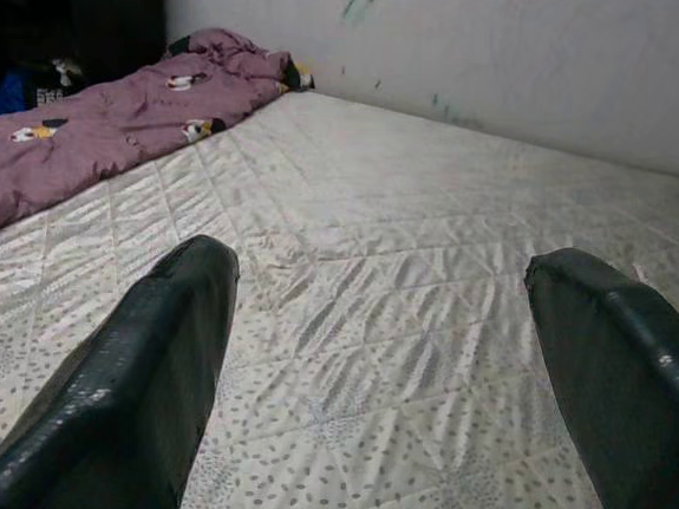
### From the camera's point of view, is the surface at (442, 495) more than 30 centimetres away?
yes

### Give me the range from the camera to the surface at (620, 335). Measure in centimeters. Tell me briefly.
About 7.0 centimetres.

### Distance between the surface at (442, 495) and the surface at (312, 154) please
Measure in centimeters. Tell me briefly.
~83.9 centimetres

